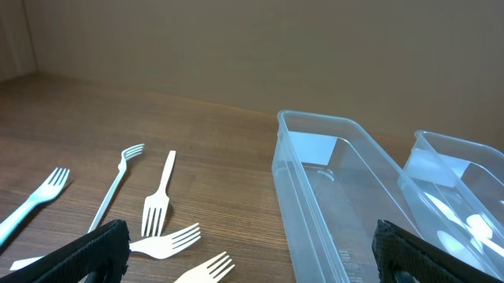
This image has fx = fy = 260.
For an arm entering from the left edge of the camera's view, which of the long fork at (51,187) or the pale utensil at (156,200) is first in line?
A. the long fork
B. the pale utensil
A
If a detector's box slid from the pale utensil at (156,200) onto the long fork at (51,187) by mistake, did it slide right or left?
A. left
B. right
A
